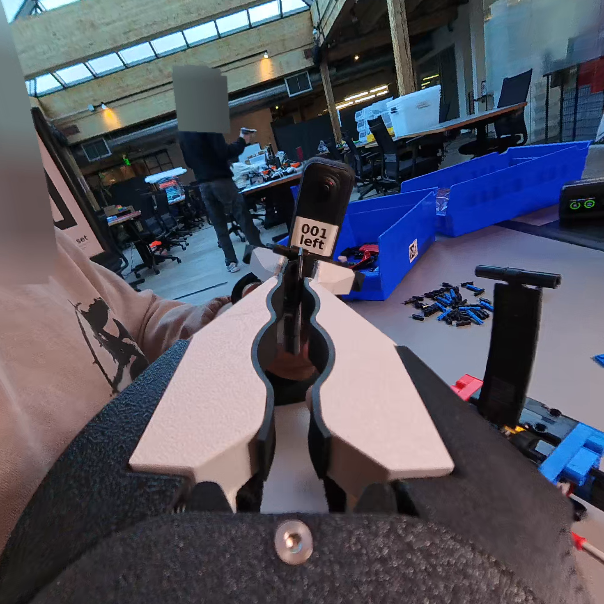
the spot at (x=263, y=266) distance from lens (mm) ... 180
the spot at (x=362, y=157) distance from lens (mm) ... 4763
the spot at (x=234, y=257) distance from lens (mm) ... 3705
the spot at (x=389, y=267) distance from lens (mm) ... 500
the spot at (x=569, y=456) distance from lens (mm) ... 182
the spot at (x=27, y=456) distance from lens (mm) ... 172
